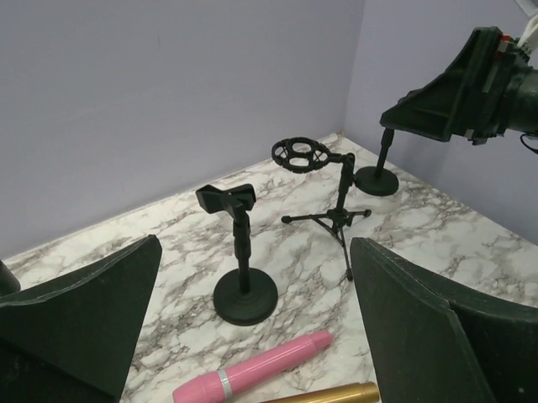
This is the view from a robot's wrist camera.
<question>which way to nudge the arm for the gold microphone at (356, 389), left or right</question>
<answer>Right.</answer>
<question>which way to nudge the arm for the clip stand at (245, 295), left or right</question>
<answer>Left.</answer>
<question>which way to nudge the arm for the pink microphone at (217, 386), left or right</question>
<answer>Left.</answer>
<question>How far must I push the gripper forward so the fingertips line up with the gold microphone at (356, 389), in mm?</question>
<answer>7 millimetres.</answer>
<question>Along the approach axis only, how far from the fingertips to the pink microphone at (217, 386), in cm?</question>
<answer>0.8 centimetres.</answer>
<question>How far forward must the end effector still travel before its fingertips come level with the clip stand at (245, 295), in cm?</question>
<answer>15.3 centimetres.</answer>
